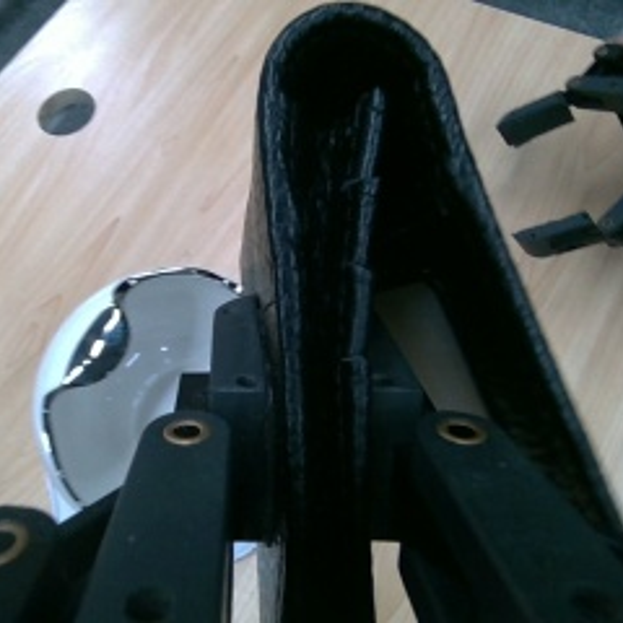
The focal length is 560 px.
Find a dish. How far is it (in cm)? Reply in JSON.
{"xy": [118, 377], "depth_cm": 25.2}
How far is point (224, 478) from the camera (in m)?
0.064
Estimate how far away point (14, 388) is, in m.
0.374
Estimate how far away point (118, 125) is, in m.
0.451
